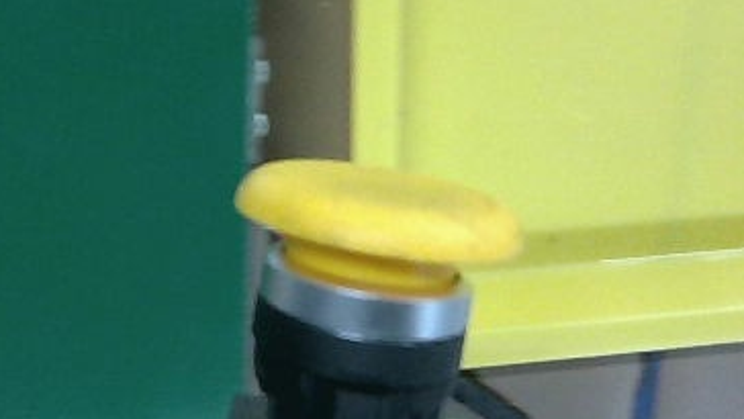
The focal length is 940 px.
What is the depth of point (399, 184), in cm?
14.0
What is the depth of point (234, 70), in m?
0.244
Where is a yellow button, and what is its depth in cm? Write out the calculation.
Pixel: (360, 225)
Endpoints: (239, 206), (515, 252)
Apparent size = sqrt((515 - 239)^2 + (252 - 206)^2) = 280 px
Physical size ≈ 4.1 cm
Depth = focal length * physical size / apparent size = 940 * 4.1 / 280 = 13.8 cm
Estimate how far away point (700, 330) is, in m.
0.336
